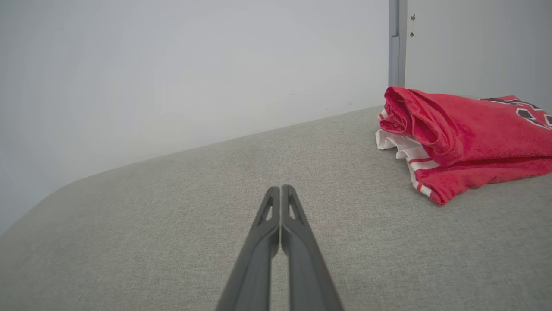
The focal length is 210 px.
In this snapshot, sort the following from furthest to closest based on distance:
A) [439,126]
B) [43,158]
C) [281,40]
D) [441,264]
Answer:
[43,158]
[281,40]
[439,126]
[441,264]

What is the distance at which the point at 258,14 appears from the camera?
0.480 metres

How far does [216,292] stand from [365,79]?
1.876 feet

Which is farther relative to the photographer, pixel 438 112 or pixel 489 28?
pixel 489 28

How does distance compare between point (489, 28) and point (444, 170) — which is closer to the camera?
point (444, 170)

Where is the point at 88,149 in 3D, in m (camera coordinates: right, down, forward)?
(-0.616, -0.018, 0.694)

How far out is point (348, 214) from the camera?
0.734ft

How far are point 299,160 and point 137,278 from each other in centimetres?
24.7

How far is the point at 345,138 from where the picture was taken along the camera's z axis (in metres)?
0.342

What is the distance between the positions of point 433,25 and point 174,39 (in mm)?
643

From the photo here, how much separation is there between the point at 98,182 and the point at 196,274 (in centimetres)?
45.0

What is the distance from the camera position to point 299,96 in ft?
1.932

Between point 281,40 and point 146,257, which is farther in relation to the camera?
point 281,40

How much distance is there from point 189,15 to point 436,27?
1.994ft

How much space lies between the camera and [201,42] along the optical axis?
0.513m

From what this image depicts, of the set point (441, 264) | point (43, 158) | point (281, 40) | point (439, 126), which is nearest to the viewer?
point (441, 264)

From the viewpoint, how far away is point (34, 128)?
0.653m

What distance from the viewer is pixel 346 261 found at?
7.45 inches

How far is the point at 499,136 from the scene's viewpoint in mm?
210

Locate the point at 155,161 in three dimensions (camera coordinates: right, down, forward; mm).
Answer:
(-273, 15, 488)

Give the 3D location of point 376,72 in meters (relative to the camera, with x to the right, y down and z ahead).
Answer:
(0.267, -0.214, 0.552)

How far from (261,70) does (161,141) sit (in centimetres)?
38.4

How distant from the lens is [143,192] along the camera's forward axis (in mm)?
377
